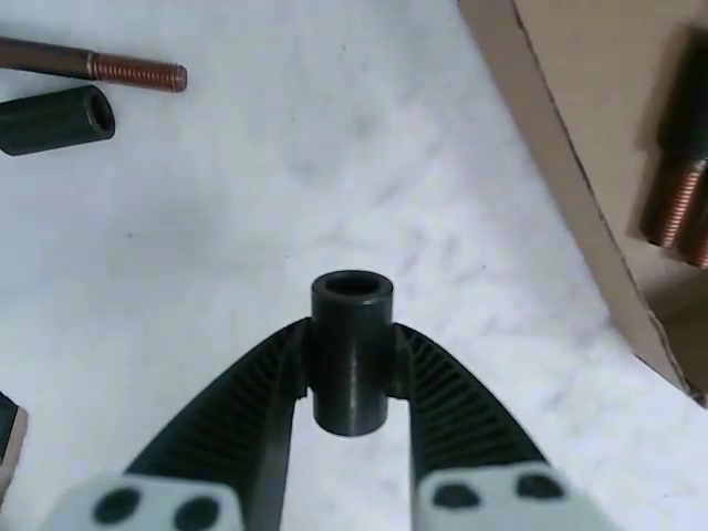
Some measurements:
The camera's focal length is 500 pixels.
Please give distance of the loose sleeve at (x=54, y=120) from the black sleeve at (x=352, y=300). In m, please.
0.117 metres
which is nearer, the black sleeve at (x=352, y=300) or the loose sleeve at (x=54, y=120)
the black sleeve
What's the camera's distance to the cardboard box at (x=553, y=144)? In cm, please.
16.2 centimetres
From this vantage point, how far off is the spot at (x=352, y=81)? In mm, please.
174 millimetres
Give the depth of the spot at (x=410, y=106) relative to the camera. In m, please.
0.177 metres
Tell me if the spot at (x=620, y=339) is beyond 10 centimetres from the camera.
yes
